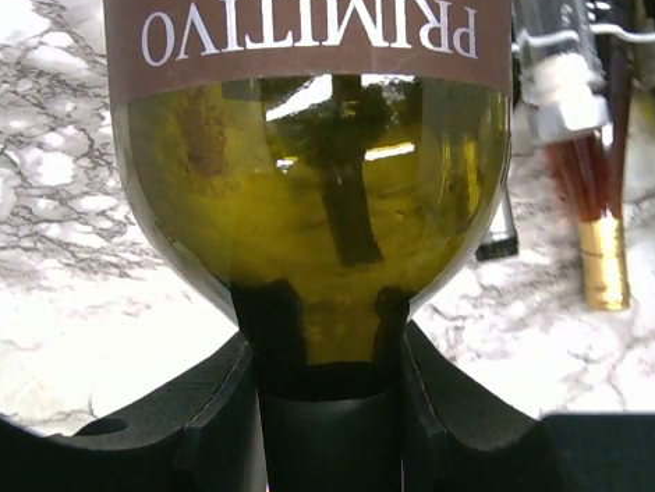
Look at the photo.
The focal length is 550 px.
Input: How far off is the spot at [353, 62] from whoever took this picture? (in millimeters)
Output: 74 millimeters
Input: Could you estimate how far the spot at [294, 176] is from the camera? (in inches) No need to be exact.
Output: 3 inches
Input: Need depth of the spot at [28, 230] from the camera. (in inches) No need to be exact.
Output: 13 inches
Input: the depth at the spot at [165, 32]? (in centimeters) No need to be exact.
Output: 8 centimeters
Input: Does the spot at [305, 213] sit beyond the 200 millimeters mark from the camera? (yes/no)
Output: no
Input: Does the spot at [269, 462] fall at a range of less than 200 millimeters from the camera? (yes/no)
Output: yes
